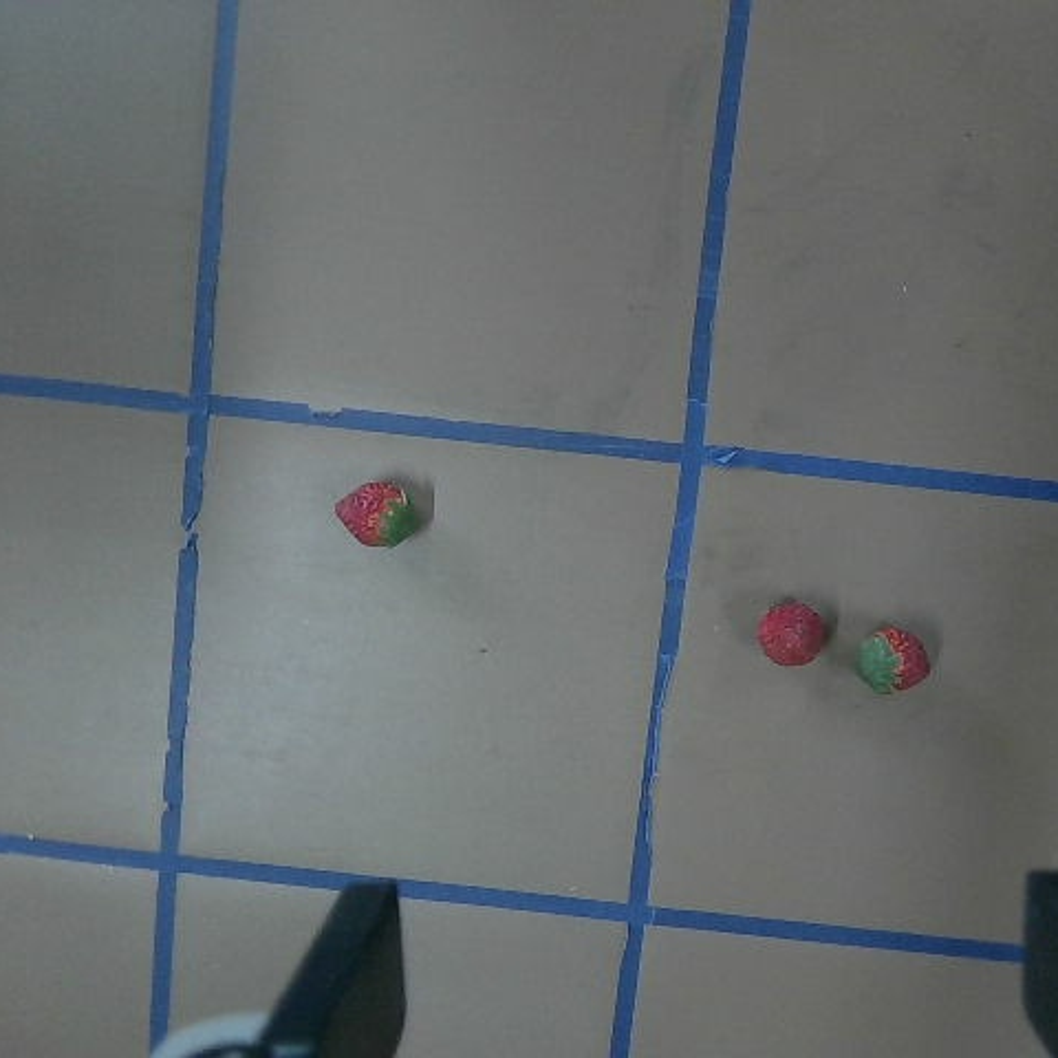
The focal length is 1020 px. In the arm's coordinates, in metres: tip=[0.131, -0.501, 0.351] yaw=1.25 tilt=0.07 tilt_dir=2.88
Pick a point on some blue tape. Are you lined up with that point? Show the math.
Blue tape: pixel (296, 413)
Where the gripper would land: (665, 623)
Gap right in the picture ≈ -0.177 m
Gap up in the picture ≈ 0.109 m
Picture right, in the arm's axes = (cos(yaw), sin(yaw)) = (cos(1.25), sin(1.25)) = (0.315, 0.949)
Picture up, in the arm's axes = (-sin(yaw), cos(yaw)) = (-0.949, 0.315)
Move = gap right × picture right + gap up × picture up = -0.177 × (0.315, 0.949) + 0.109 × (-0.949, 0.315) = (-0.159, -0.134) m
New position = tip + move = (0.131, -0.501) + (-0.159, -0.134) = (-0.028, -0.635) m
Distance to move = √((-0.159)² + (-0.134)²) = 0.208 m
Lined up (within 0.02 m)? 0.208 ≥ 0.02, so no
